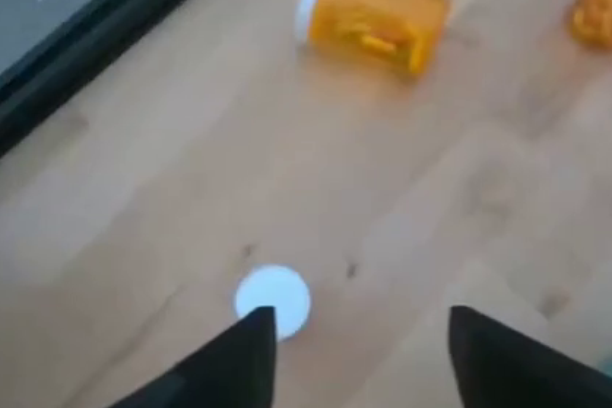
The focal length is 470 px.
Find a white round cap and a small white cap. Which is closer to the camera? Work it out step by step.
White round cap: pixel (275, 287), depth ≈ 16.6 cm
Small white cap: pixel (307, 15), depth ≈ 21.8 cm
Comparison: 16.6 < 21.8
Closer to the camera: white round cap
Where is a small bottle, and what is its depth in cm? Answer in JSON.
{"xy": [368, 18], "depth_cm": 21.6}
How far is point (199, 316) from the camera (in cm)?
22.3
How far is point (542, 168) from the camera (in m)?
0.240
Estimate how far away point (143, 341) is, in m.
0.220
